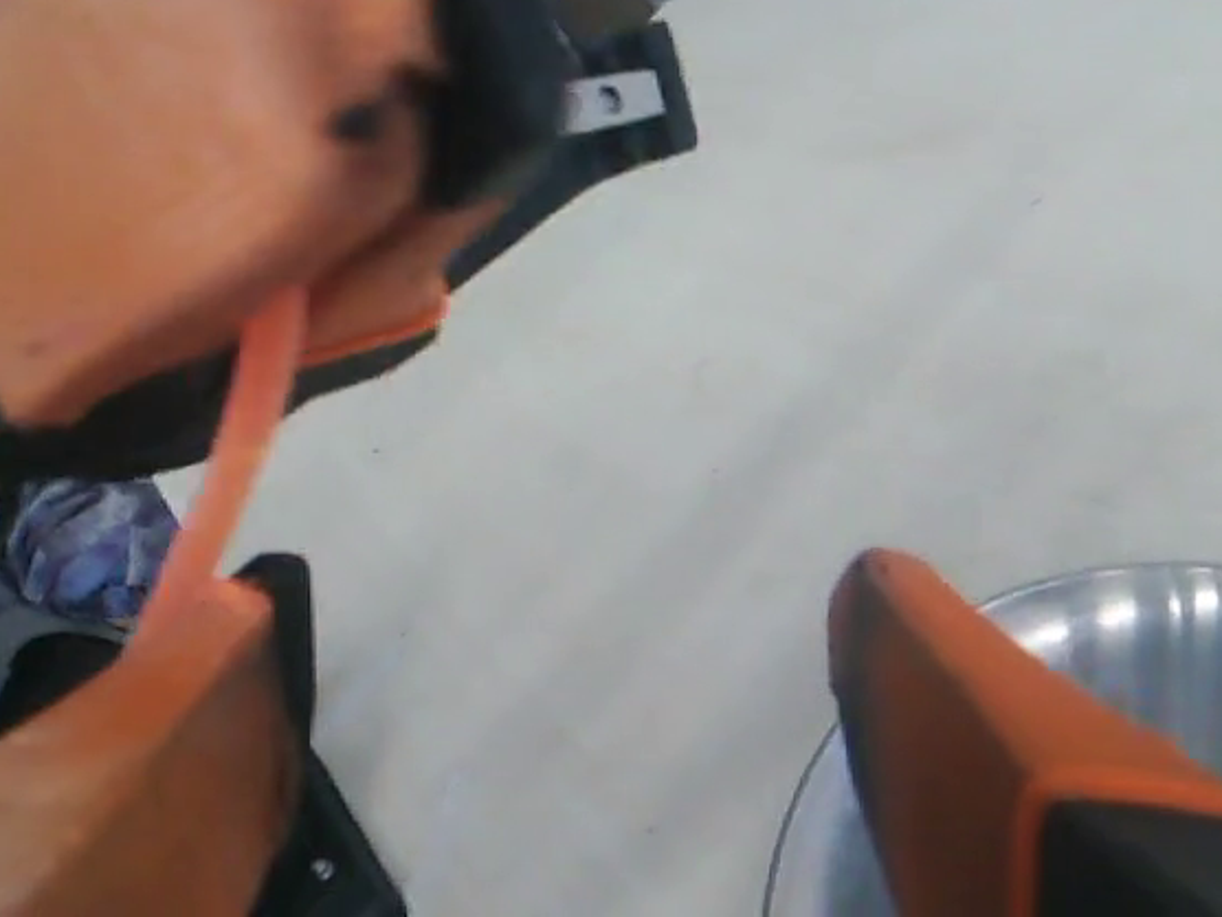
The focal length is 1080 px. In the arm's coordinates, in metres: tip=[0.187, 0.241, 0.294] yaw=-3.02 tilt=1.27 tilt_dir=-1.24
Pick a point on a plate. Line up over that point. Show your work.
Plate: pixel (1165, 623)
Spot straight below the gripper: below the picture
Error right in the picture ≈ 0.056 m
Error up in the picture ≈ 0.161 m
Picture right, in the arm's axes = (cos(yaw), sin(yaw)) = (cos(-3.02), sin(-3.02)) = (-0.993, -0.121)
Picture up, in the arm's axes = (-sin(yaw), cos(yaw)) = (0.121, -0.993)
Move = error right × picture right + error up × picture up = 0.056 × (-0.993, -0.121) + 0.161 × (0.121, -0.993) = (-0.036, -0.167) m
New position = tip + move = (0.187, 0.241) + (-0.036, -0.167) = (0.151, 0.074) m
Distance to move = √((-0.036)² + (-0.167)²) = 0.171 m
Already lined up (within 0.02 m)? 0.171 ≥ 0.02, so no
